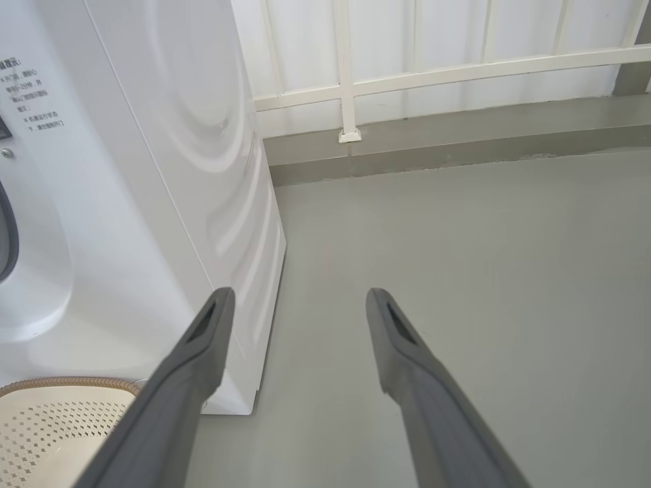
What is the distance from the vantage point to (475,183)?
1.016 m

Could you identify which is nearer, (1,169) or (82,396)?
(1,169)

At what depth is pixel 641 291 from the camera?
24.99 inches

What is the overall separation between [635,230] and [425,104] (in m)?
0.785

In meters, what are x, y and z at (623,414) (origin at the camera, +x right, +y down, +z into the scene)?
(0.410, 0.234, 0.467)

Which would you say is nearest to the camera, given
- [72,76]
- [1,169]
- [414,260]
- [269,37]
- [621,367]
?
[72,76]

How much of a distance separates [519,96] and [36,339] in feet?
5.052

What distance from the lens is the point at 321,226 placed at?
3.061ft

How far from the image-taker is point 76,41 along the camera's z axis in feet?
0.702

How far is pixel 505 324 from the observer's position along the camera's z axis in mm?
609

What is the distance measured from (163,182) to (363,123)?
3.727 ft

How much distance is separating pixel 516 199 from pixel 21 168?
1004 mm

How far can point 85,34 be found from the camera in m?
0.223

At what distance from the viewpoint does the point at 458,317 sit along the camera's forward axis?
634mm

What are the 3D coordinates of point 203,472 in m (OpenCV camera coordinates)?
(-0.178, 0.337, 0.446)

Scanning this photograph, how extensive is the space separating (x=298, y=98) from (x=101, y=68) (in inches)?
38.06

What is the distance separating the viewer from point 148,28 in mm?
302

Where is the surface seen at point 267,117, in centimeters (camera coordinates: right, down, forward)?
(-21.7, -46.5, 125.0)

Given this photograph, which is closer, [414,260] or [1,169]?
[1,169]

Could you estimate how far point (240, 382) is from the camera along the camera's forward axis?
0.451m

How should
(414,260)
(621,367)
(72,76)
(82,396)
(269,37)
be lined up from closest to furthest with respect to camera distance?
1. (72,76)
2. (82,396)
3. (621,367)
4. (414,260)
5. (269,37)

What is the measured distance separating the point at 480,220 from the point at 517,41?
2.062 feet

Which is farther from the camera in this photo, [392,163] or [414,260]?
[392,163]
